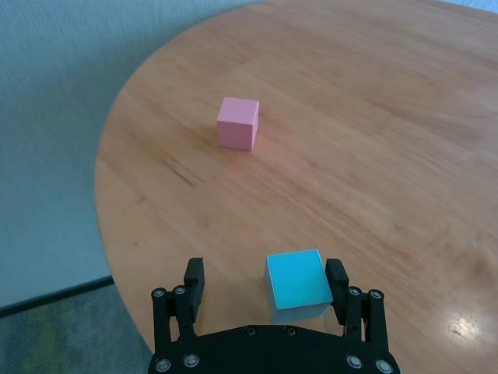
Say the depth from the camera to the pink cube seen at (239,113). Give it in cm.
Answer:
Approximately 24.8 cm.
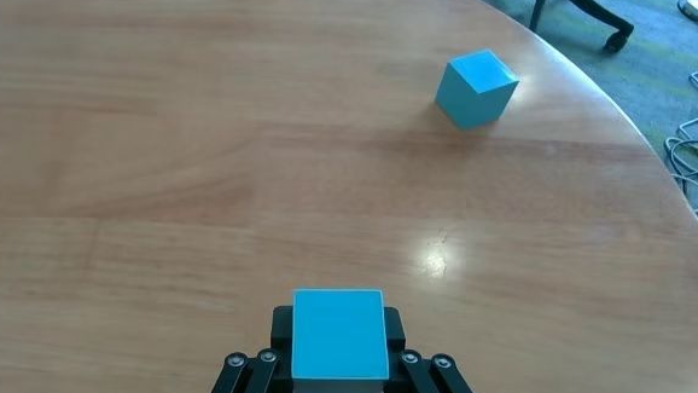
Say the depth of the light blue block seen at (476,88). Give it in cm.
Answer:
Approximately 26.3 cm.
